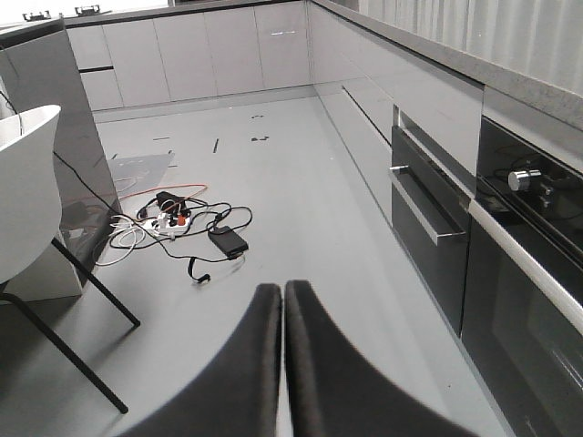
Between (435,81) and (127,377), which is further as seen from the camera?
(127,377)

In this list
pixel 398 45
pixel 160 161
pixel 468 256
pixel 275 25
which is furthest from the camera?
pixel 275 25

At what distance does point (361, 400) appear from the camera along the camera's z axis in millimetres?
66

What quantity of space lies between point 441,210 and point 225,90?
9.555ft

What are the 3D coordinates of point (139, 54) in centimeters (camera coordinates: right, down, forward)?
(-110.8, -114.0, 356.9)

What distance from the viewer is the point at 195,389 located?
0.236 feet

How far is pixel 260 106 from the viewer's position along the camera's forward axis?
3707mm

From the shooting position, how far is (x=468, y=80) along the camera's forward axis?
2.837 ft

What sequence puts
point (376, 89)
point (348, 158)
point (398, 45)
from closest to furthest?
point (398, 45) < point (376, 89) < point (348, 158)

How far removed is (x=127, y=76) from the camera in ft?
11.96

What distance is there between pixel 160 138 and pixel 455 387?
2625 millimetres

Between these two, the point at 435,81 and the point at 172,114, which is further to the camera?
the point at 172,114

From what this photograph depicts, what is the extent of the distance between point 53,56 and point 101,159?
51.4 cm

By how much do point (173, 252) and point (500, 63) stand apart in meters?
1.46

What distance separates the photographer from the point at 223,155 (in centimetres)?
283.1

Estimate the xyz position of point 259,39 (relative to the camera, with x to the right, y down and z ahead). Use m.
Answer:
(-0.169, -1.258, 3.567)

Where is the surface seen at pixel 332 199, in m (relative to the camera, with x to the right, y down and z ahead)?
(0.246, 0.006, 2.148)

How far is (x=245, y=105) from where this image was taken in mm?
3825

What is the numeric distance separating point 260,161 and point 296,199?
571mm

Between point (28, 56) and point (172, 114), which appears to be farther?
point (172, 114)

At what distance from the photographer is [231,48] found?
3.59 meters

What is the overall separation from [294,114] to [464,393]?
2.59 metres

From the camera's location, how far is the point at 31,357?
1428 millimetres
